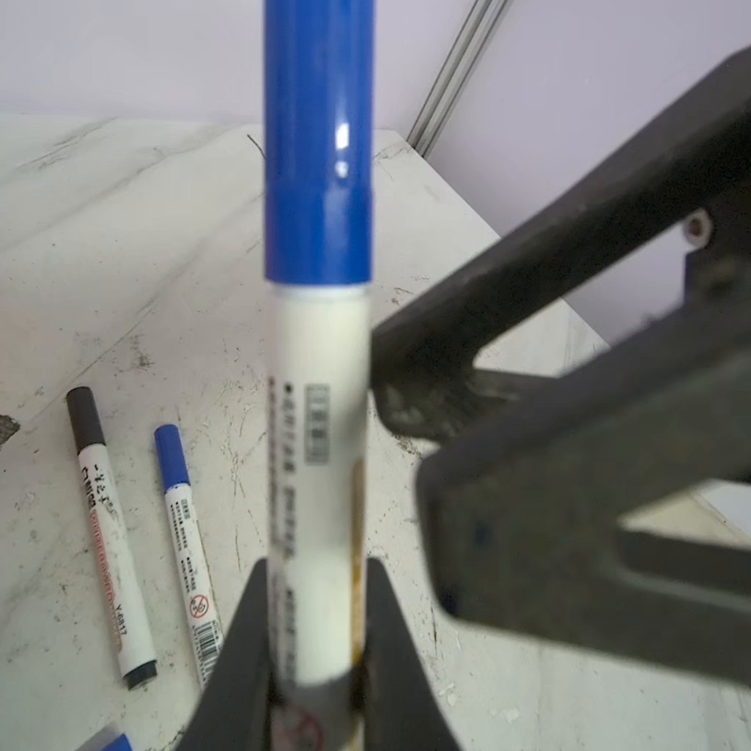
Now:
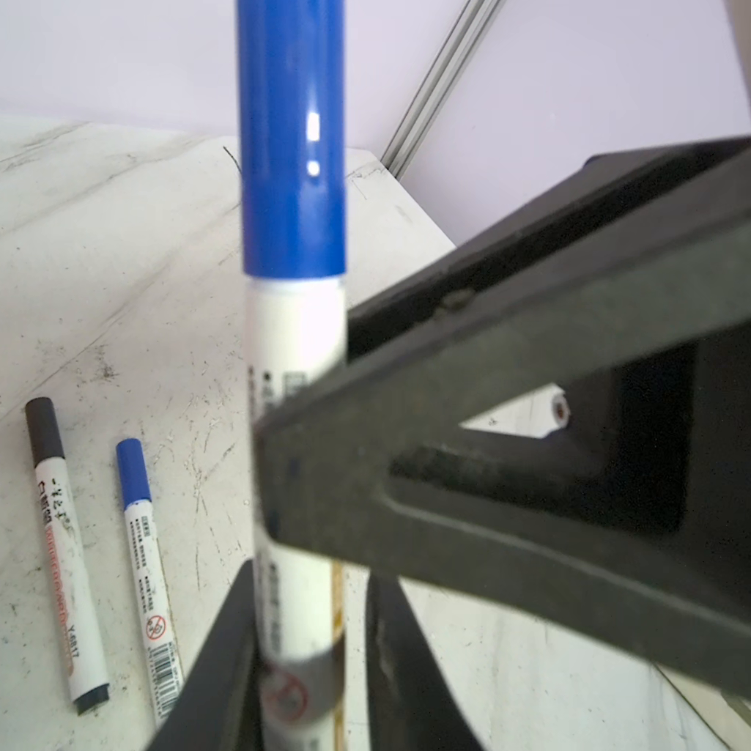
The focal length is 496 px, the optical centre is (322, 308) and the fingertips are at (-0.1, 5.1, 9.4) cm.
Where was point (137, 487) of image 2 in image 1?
[176, 472]
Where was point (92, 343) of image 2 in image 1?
[127, 333]
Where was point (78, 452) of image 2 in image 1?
[118, 439]
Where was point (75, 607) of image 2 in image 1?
[121, 587]
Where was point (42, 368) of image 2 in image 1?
[80, 359]
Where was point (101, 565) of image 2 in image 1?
[144, 547]
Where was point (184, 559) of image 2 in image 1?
[224, 540]
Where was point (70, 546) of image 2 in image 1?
[114, 529]
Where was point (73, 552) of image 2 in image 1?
[117, 535]
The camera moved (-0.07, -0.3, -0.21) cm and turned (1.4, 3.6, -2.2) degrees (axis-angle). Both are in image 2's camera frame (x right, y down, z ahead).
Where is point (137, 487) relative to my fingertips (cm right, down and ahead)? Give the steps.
Same point in image 1: (176, 472)
Lens distortion: small
With the camera's turn undone = (176, 472) rotated by (-1.4, -3.6, 2.2) degrees = (133, 483)
Parallax in x = 133 - 137 = -4 px, too small to triangulate
Depth ≈ 25.7 cm
Right of the camera ≈ -9.6 cm
Down from the camera ≈ 8.7 cm
From the fingertips = (right, down, depth) - fingertips = (-9.6, 8.7, 25.7) - (-0.1, 5.1, 9.4) = (-9.5, 3.6, 16.3) cm
Is that point where the fingertips would close? no
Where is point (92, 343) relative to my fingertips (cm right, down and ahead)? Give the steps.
Same point in image 1: (127, 333)
Lens distortion: small
With the camera's turn undone = (127, 333) rotated by (-1.4, -3.6, 2.2) degrees = (89, 338)
Parallax in y = 338 - 343 = -5 px, too small to triangulate
Depth ≈ 31.4 cm
Right of the camera = (x - centre x) · depth / focal length = (92 - 322) · 31.4 / 496 = -14.6 cm
Down from the camera = (y - centre y) · depth / focal length = (343 - 308) · 31.4 / 496 = 2.2 cm
From the fingertips = (right, down, depth) - fingertips = (-14.6, 2.2, 31.4) - (-0.1, 5.1, 9.4) = (-14.5, -2.9, 22.0) cm
Is that point where the fingertips would close? no
